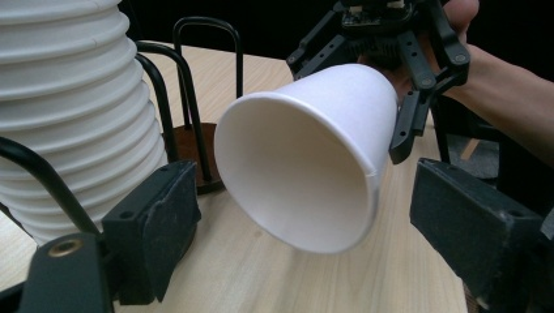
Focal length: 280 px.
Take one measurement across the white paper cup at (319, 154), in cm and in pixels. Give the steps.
True span ≈ 7.4 cm
Opposite edges: (215, 133), (382, 168)
Span in pixels = sqrt((382 - 215)^2 + (168 - 133)^2) = 171 px
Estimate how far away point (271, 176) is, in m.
0.155
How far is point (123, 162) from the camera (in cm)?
14.7
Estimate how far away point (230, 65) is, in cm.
51.8
